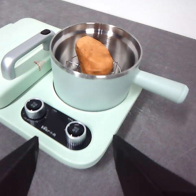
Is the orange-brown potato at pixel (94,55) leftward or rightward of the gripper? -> Right
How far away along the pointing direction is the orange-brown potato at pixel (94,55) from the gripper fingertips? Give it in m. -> Around 0.211m
